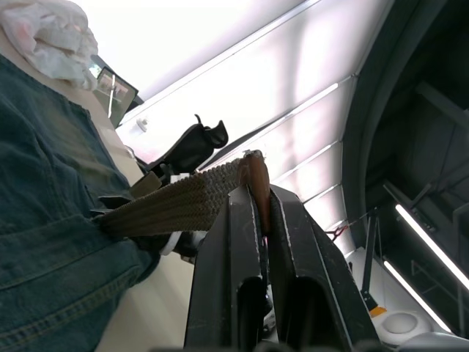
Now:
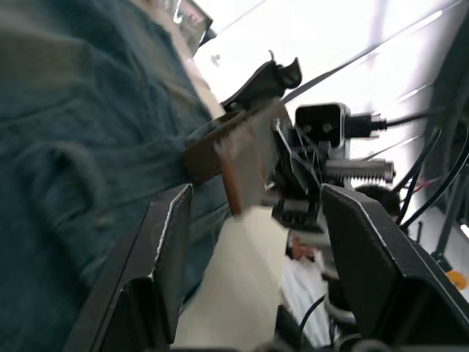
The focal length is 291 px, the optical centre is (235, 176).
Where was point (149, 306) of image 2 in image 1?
on the gripper
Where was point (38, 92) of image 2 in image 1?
out of view
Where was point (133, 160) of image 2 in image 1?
[33, 241]
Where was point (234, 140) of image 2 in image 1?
moved
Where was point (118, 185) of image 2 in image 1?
[12, 268]
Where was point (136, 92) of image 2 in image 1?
[43, 174]
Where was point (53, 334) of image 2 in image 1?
out of view
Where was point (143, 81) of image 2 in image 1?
[51, 163]
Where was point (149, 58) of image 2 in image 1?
[63, 138]
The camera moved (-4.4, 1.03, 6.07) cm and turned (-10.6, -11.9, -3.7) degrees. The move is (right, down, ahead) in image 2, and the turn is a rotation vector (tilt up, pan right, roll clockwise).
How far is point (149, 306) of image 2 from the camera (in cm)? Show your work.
In image 1: it moves with the camera, so can't triangulate
Depth by eye ≈ 5.9 cm
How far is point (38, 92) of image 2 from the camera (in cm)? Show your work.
In image 1: out of view, so can't triangulate
Depth by eye ≈ 18.5 cm
